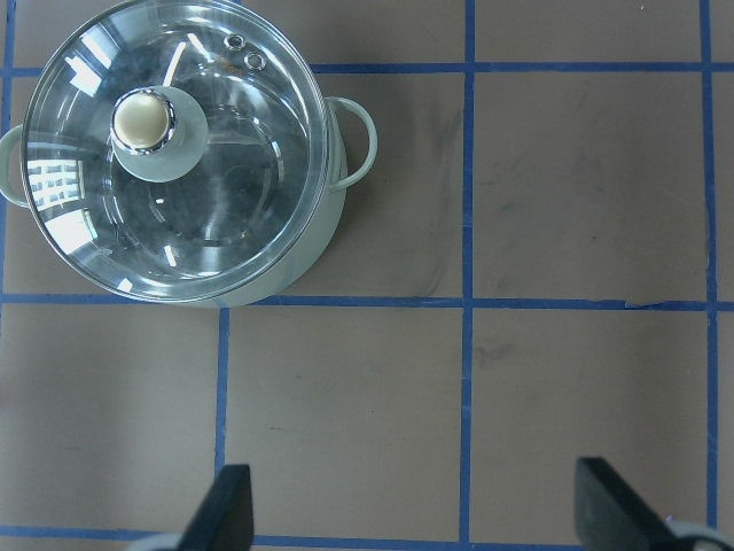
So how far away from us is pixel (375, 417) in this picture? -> 20.5 inches.
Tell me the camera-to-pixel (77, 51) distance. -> 16.3 inches.
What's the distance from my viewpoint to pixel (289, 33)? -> 21.3 inches.
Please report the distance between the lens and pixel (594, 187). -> 20.5 inches.
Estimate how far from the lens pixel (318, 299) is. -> 20.8 inches.
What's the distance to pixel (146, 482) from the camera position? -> 20.9 inches.
